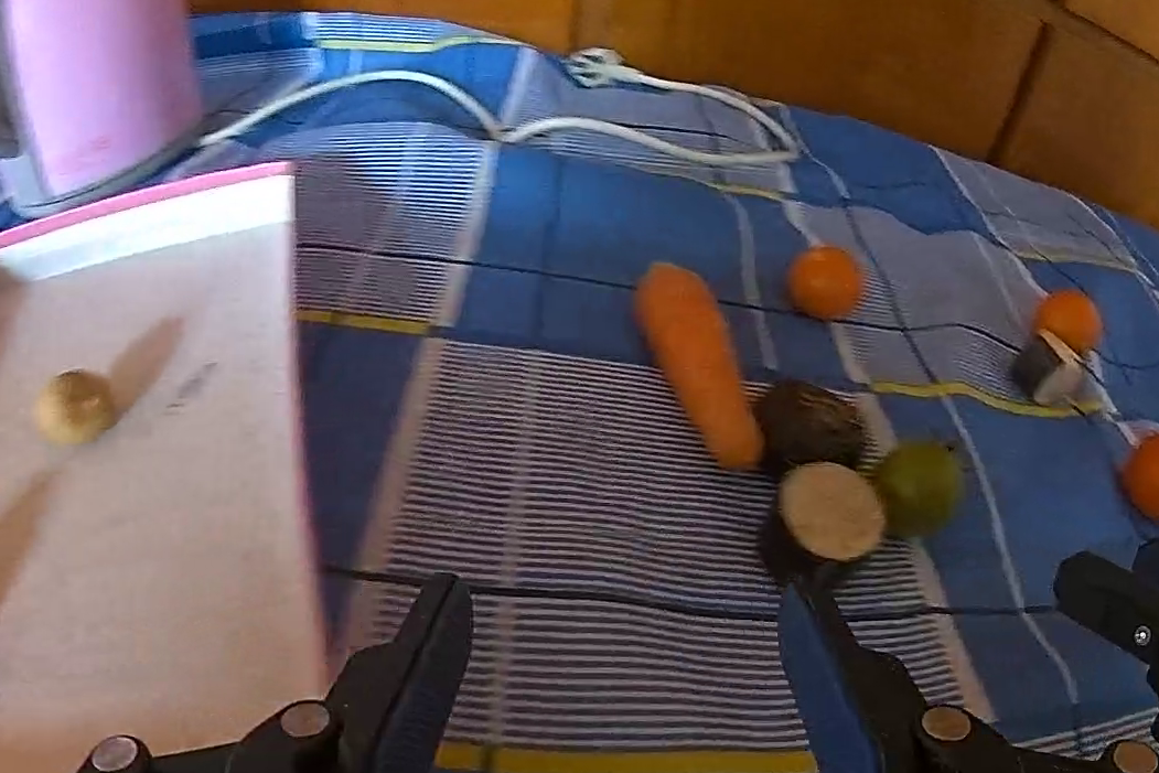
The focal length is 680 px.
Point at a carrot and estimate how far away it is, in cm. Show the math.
Pixel: (680, 320)
Endpoints: (669, 382), (732, 350)
Apparent span = √((732 - 669)² + (382 - 350)²) = 71 px
True span ≈ 2.5 cm
Depth = focal length × true span / apparent span = 680 × 2.5 / 71 = 23.9 cm
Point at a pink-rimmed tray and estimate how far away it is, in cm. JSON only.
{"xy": [129, 583], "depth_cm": 15.1}
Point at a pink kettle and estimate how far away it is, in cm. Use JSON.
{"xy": [110, 11], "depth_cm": 22.8}
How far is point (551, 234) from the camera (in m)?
0.305
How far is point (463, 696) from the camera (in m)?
0.154
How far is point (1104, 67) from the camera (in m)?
0.451
